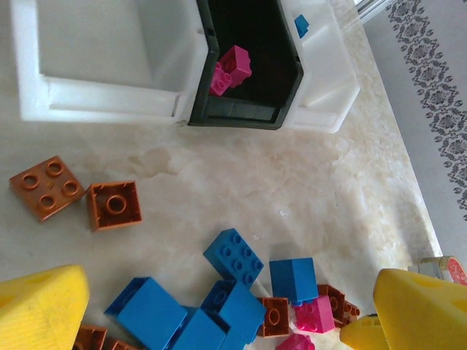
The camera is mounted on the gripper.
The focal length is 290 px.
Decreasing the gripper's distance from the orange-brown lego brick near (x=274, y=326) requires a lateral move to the right.
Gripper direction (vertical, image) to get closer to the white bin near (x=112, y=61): up.
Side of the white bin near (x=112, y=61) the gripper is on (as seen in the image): right
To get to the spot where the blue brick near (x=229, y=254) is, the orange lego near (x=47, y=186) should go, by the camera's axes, 116 millimetres right, 61 millimetres down and 64 millimetres forward.
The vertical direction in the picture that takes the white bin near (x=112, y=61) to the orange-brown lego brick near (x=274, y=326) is down.
